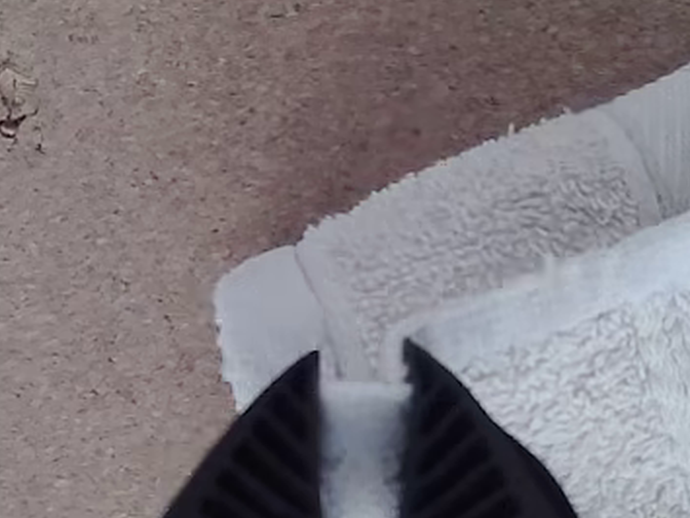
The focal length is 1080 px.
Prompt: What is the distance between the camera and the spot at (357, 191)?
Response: The depth is 184 mm.

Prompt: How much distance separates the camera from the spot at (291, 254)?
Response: Looks like 180 mm.

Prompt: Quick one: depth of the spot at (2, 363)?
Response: About 185 mm from the camera.

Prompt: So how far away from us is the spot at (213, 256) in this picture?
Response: About 184 mm.

